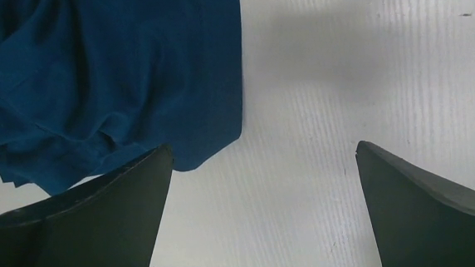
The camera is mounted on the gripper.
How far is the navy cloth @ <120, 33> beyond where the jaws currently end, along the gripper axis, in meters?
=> I'd say 0.100 m.
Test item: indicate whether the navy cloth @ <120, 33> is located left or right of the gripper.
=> My answer: left.
